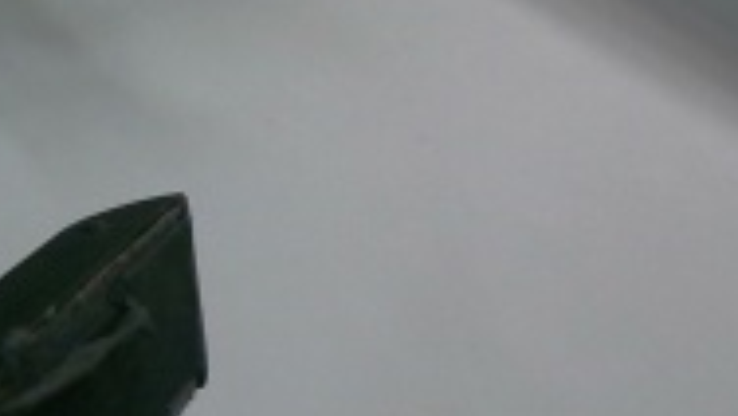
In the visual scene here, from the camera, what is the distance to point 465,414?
20.7cm

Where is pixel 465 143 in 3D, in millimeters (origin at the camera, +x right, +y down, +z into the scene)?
(31, -20, 266)

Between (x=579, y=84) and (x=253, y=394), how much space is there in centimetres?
14.0

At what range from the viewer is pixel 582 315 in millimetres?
218

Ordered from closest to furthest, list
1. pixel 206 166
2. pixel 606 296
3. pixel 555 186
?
1. pixel 606 296
2. pixel 555 186
3. pixel 206 166

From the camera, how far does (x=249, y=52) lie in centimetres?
31.3

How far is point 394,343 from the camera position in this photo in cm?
22.4

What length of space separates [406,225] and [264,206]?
44mm

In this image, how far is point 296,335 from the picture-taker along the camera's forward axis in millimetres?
232

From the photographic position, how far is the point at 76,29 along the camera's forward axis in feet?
1.109

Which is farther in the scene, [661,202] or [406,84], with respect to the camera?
[406,84]

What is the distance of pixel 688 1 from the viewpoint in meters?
0.291

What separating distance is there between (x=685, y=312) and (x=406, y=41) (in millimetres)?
143

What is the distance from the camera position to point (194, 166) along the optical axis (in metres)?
0.280

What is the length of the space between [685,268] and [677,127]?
0.177 feet

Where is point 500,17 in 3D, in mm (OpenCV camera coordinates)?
(48, -69, 303)

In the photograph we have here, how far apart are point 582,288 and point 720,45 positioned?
0.111 m

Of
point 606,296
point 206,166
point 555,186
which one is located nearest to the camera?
point 606,296

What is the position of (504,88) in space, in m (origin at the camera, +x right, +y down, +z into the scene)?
(0.045, -0.040, 0.279)

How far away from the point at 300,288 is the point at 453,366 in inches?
1.98

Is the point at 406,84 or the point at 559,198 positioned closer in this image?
the point at 559,198

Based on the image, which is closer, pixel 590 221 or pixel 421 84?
pixel 590 221

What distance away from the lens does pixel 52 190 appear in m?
0.284
